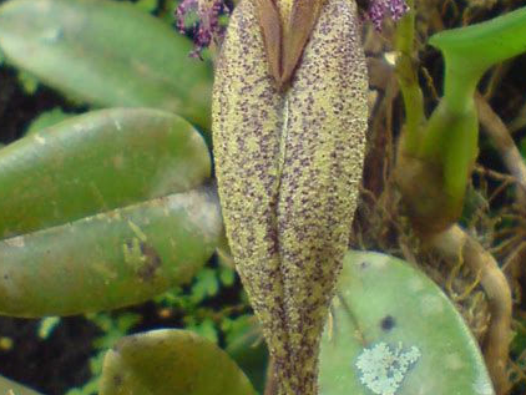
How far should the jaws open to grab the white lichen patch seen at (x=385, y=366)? 8 millimeters
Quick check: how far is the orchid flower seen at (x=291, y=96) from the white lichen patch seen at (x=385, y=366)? 57 millimeters
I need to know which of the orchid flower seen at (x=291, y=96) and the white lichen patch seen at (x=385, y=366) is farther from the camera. the white lichen patch
